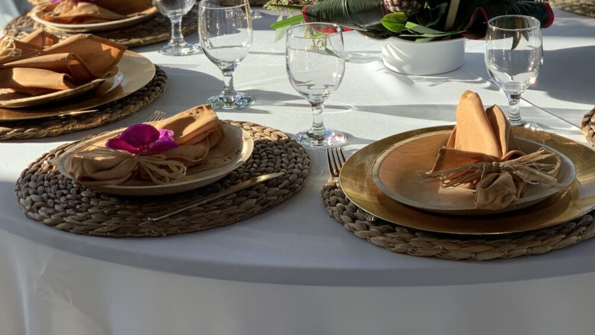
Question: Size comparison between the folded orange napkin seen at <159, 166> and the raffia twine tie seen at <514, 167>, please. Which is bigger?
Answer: The folded orange napkin

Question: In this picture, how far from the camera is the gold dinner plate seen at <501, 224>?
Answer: Approx. 1.8 metres

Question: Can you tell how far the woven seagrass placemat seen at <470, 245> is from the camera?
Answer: Approx. 1.7 metres

